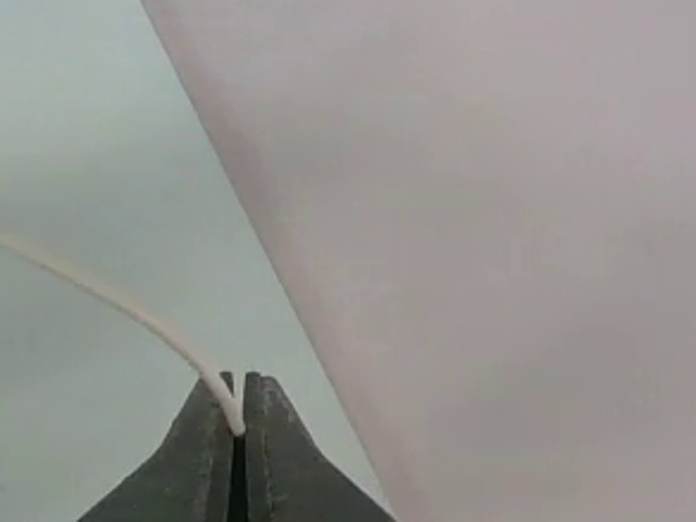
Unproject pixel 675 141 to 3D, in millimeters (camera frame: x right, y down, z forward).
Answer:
(153, -56, 460)

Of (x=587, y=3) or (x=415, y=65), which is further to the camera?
(x=415, y=65)

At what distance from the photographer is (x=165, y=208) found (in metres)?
0.592

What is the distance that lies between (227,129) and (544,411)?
28.2 cm

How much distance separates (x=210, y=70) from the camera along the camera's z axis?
64.3cm

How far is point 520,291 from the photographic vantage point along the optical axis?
529 millimetres

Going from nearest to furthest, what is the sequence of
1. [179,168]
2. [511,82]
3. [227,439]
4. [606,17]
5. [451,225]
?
1. [227,439]
2. [606,17]
3. [511,82]
4. [451,225]
5. [179,168]

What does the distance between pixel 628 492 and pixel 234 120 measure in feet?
1.119

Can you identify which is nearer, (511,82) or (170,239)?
(511,82)

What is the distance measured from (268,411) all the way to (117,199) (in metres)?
0.468

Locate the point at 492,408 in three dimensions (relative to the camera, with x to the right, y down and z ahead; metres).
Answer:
(0.084, 0.087, 0.559)

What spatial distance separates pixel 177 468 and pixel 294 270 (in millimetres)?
533

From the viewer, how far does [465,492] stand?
1.915 ft

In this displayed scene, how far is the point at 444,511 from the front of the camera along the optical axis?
23.54 inches

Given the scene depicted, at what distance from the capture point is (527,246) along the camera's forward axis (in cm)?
52.1

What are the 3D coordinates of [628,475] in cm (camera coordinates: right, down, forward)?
(14.9, 11.5, 51.3)

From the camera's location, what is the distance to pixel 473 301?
55.1 cm

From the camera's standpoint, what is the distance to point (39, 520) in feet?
1.465

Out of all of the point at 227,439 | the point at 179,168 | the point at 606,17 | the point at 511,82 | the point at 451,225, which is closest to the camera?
the point at 227,439

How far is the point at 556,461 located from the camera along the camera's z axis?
53.8cm

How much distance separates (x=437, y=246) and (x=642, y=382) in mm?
136

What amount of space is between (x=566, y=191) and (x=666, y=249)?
0.190 feet
